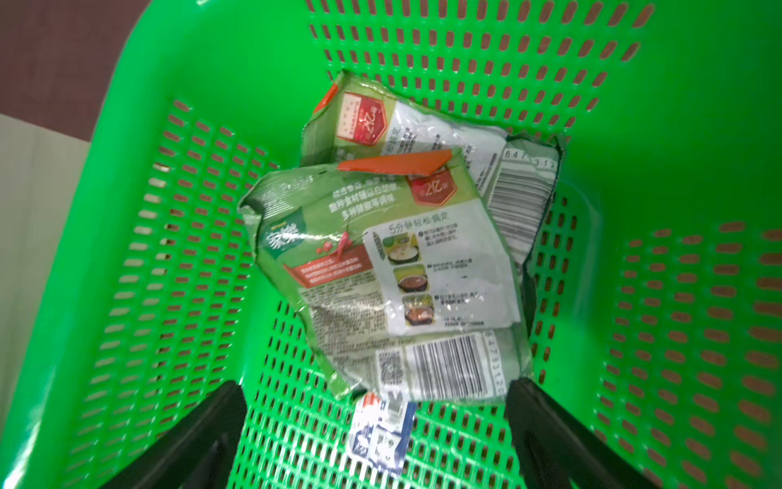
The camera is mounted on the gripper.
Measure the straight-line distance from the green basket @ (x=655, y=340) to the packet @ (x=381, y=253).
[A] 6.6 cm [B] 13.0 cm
[B]

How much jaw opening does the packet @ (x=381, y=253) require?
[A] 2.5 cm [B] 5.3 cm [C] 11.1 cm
[C]

